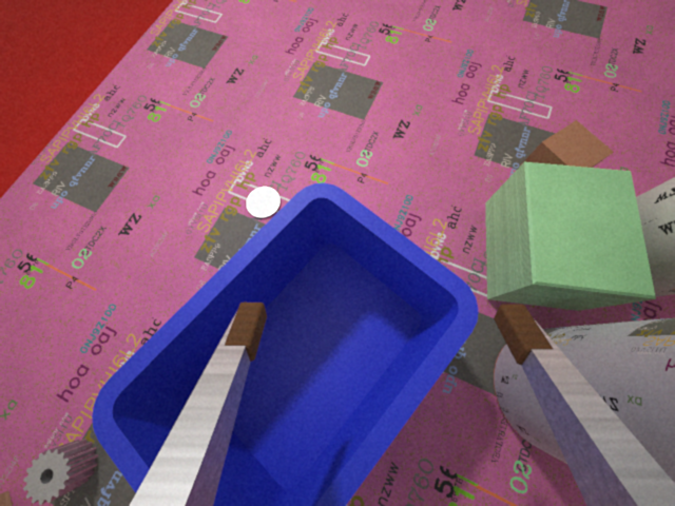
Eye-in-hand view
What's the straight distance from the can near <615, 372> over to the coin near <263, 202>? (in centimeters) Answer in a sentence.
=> I'd say 20.4 centimetres.
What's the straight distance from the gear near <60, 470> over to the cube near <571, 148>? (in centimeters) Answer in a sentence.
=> I'd say 34.9 centimetres.
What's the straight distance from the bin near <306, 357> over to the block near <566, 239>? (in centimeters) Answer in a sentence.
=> I'd say 15.6 centimetres.
